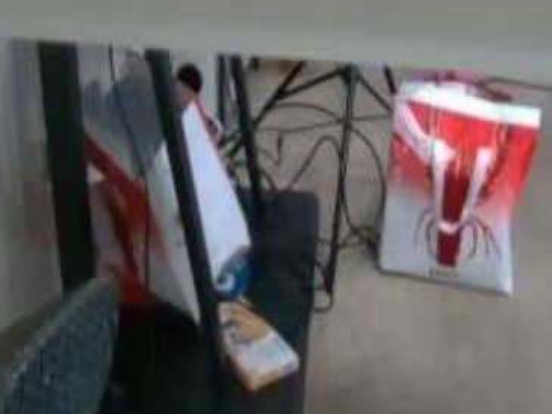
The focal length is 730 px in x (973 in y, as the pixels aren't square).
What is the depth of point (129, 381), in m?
1.143
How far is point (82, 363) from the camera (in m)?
0.099
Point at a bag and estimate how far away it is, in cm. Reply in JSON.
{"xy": [465, 142], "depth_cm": 150.9}
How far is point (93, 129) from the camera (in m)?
1.102
